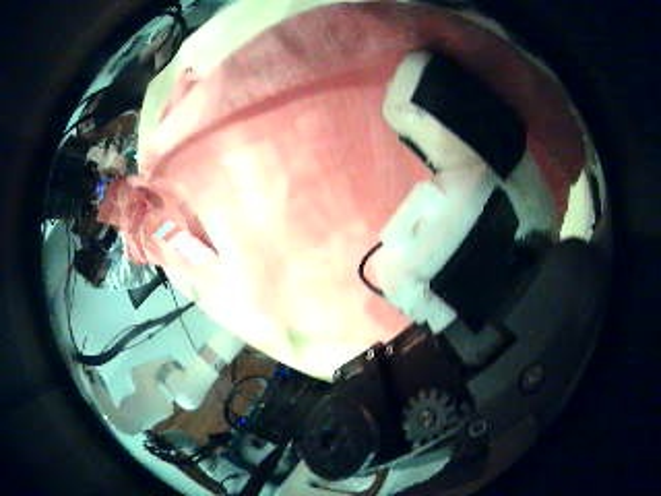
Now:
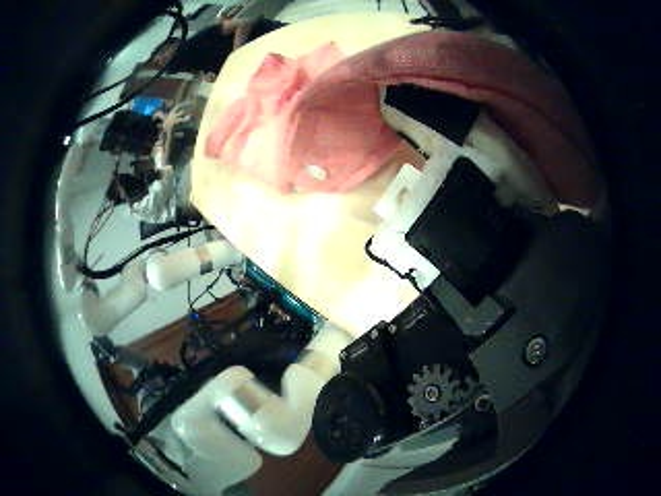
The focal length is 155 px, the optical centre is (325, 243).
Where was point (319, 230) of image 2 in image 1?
[348, 358]
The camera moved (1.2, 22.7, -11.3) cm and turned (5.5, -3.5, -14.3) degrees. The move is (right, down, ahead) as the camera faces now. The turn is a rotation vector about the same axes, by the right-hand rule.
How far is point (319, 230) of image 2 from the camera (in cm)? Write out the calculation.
In image 1: (348, 358)
Lens distortion: too large to triangulate
Depth ~ 29.9 cm
